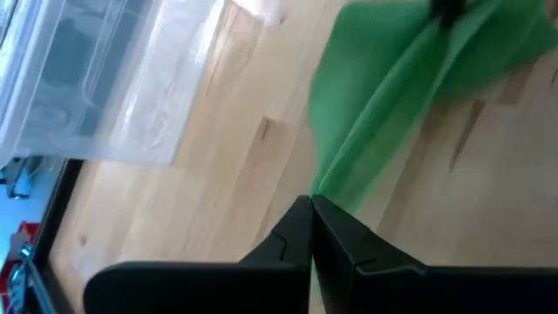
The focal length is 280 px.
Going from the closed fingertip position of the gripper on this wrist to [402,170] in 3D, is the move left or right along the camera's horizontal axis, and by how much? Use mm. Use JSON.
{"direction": "right", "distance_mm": 73}

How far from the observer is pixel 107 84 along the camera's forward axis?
10.06 inches

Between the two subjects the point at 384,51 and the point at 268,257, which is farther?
the point at 384,51

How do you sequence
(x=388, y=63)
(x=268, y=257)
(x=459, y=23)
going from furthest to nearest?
(x=388, y=63)
(x=459, y=23)
(x=268, y=257)

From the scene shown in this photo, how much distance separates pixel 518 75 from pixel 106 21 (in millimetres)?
307

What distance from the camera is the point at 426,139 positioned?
0.188 meters

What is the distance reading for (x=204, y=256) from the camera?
0.279 metres

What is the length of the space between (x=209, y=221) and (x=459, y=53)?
24.9 centimetres

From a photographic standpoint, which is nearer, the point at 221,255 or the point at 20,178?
the point at 221,255

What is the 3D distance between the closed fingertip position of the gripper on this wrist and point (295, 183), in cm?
12.8

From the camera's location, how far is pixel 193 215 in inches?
11.73

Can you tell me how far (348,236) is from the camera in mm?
71

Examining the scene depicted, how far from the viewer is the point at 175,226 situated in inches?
12.25

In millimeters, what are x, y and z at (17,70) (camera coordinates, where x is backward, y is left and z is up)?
(-211, 199, 67)

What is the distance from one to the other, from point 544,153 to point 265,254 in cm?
17.7

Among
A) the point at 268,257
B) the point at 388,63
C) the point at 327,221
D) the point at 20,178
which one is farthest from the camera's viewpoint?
the point at 20,178

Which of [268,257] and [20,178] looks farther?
[20,178]

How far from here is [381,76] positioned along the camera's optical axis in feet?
0.650

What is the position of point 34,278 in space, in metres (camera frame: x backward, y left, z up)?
(-0.446, 0.393, -0.190)

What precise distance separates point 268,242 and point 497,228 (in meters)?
0.158

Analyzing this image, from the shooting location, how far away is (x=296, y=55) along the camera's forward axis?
26.0 centimetres

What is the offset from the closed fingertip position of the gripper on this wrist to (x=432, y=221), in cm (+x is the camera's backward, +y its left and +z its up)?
(-6.9, -8.6, -2.0)

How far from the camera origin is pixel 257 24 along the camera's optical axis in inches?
11.59

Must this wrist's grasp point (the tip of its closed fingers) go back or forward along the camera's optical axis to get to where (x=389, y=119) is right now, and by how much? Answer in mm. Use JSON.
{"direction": "forward", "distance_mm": 82}

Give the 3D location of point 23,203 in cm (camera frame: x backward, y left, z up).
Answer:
(-277.3, 255.9, -44.0)

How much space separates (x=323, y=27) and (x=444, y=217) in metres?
0.181

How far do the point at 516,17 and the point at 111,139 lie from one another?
0.326m
